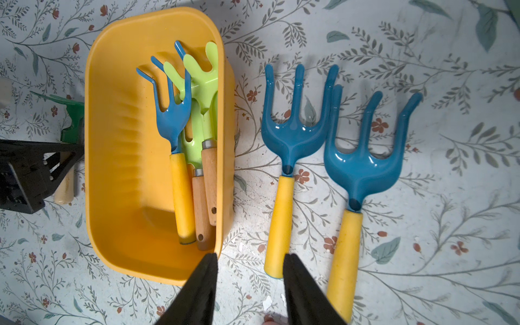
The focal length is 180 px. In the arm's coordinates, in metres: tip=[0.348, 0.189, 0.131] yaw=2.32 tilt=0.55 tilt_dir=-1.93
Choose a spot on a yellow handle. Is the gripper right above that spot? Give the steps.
Yellow handle: pixel (279, 241)
Going straight down, the gripper lands at: (279, 212)
Gap right in the picture ≈ 0.000 m
Gap up in the picture ≈ -0.030 m
Picture right, in the arm's axes = (cos(yaw), sin(yaw)) = (cos(2.32), sin(2.32)) = (-0.681, 0.732)
Picture up, in the arm's axes = (-sin(yaw), cos(yaw)) = (-0.732, -0.681)
Move = gap right · picture right + gap up · picture up = 0.000 · (-0.681, 0.732) + (-0.030) · (-0.732, -0.681) = (0.022, 0.020) m
Goal = tip + move = (0.348, 0.189) + (0.022, 0.020) = (0.370, 0.209) m
Distance to move = √(0.022² + 0.020²) = 0.030 m
Lined up (within 0.02 m)? 0.030 ≥ 0.02, so no
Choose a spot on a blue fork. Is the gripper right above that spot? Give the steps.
Blue fork: pixel (293, 140)
Going straight down, the gripper lands at: (279, 212)
Gap right in the picture ≈ 0.014 m
Gap up in the picture ≈ 0.073 m
Picture right, in the arm's axes = (cos(yaw), sin(yaw)) = (cos(2.32), sin(2.32)) = (-0.681, 0.732)
Picture up, in the arm's axes = (-sin(yaw), cos(yaw)) = (-0.732, -0.681)
Move = gap right · picture right + gap up · picture up = 0.014 · (-0.681, 0.732) + 0.073 · (-0.732, -0.681) = (-0.063, -0.039) m
Goal = tip + move = (0.348, 0.189) + (-0.063, -0.039) = (0.285, 0.150) m
Distance to move = √((-0.063)² + (-0.039)²) = 0.074 m
Lined up (within 0.02 m)? 0.074 ≥ 0.02, so no
